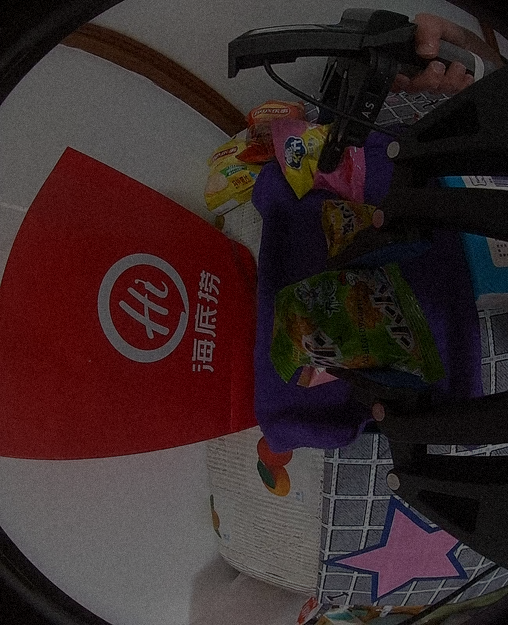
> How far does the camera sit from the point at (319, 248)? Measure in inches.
10.4 inches
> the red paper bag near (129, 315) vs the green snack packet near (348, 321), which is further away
The red paper bag
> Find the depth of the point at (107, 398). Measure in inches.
5.0 inches
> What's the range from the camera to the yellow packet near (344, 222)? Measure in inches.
8.2 inches
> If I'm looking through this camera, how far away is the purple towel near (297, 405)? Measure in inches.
9.0 inches
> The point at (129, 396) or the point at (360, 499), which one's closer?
The point at (129, 396)
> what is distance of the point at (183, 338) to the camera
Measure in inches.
7.6 inches
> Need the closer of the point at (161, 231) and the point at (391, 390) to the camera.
The point at (391, 390)
